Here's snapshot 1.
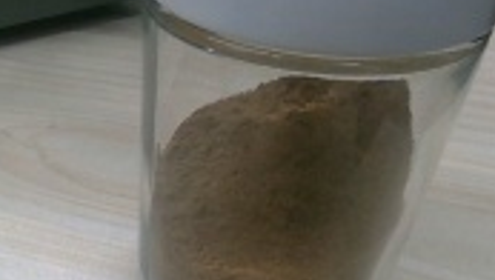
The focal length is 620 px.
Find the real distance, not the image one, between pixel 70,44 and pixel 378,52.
18.7 centimeters

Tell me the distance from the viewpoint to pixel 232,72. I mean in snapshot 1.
10.1 centimeters

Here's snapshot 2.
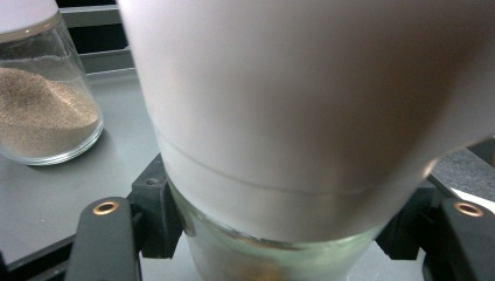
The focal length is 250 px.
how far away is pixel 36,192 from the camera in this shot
16.5 centimeters

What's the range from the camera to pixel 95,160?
19.1 centimeters

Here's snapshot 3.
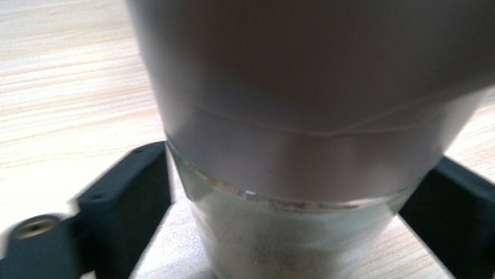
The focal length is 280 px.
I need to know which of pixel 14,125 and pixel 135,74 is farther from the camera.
pixel 135,74

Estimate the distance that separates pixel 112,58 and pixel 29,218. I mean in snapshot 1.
10.0 centimeters

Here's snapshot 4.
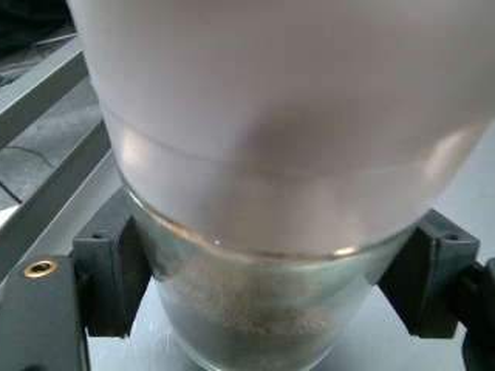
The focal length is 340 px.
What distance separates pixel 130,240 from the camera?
7.9 centimeters

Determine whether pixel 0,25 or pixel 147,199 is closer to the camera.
pixel 147,199

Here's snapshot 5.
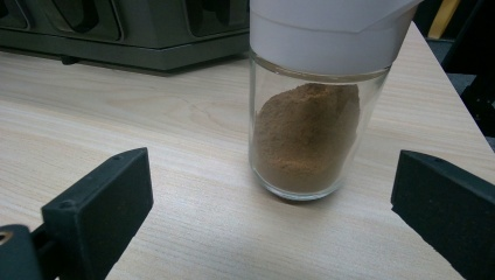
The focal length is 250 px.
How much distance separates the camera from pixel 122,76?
24.8 centimeters

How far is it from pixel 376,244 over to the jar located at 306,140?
6.3 centimeters

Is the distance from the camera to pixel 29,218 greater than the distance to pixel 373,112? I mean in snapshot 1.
yes

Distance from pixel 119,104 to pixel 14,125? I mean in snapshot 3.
6.7 centimeters

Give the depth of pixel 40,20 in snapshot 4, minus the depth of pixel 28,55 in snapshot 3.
147.7 centimeters

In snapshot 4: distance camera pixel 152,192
6.1 centimeters

